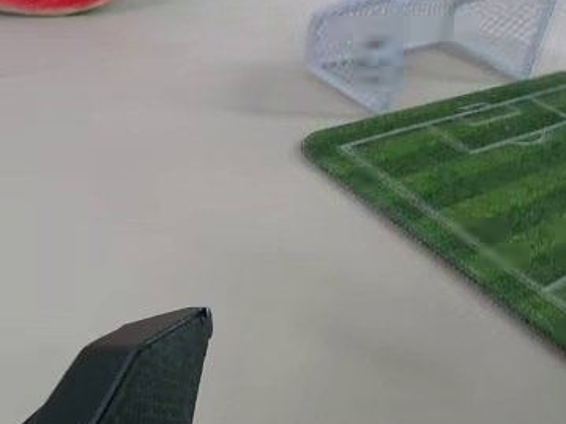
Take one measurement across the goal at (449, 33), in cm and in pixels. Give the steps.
Physical size ~ 12.5 cm
Endpoints: (308, 66), (553, 9)
Size in the image = sqrt((553 - 308)**2 + (66 - 9)**2) = 252 px
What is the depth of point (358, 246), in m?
0.199
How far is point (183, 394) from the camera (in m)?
0.089
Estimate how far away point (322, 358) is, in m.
0.156
